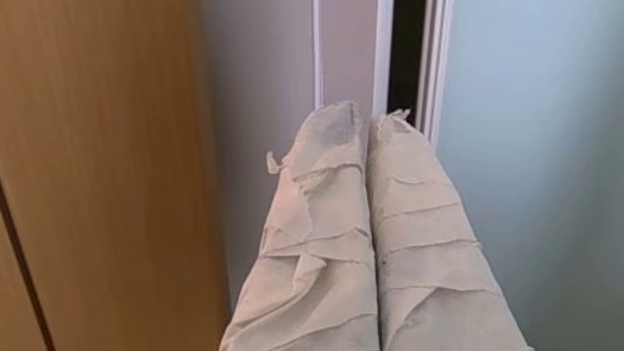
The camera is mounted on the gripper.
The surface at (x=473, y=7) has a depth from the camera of 65.3 cm.
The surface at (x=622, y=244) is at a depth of 81.3 cm.
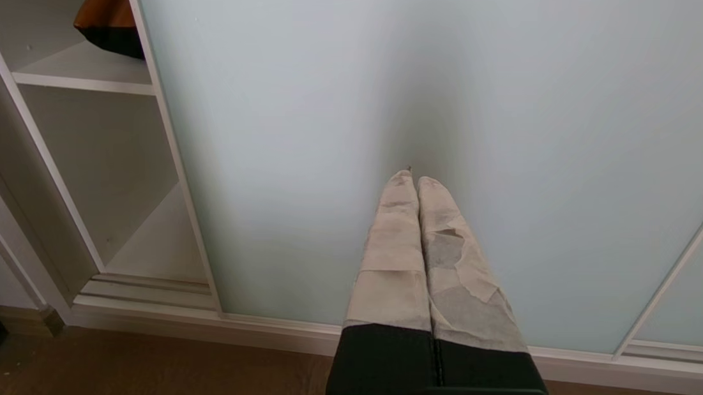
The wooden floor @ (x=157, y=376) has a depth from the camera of 85.0 cm.
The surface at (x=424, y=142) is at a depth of 57.6 cm.
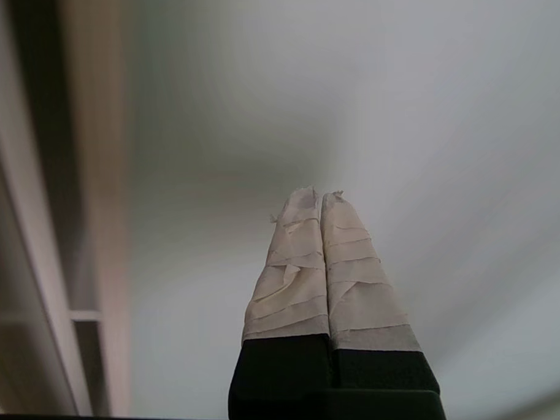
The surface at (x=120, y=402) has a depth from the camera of 39.1 cm.
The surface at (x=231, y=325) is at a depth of 31.2 cm.
